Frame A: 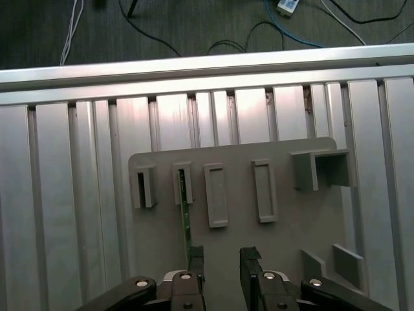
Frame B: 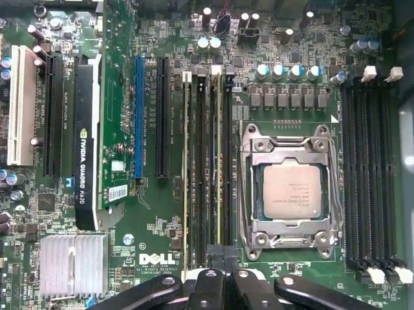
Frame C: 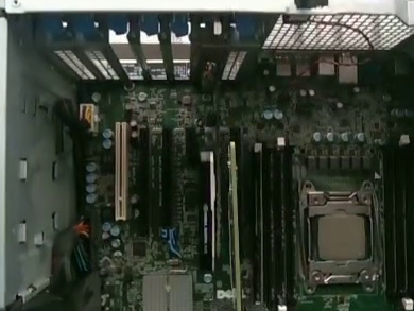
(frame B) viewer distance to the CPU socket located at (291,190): 19.0 centimeters
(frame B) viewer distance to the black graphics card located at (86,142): 12.4 centimeters
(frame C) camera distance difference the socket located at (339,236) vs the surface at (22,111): 11.7 centimeters
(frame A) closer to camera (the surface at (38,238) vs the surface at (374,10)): the surface at (38,238)
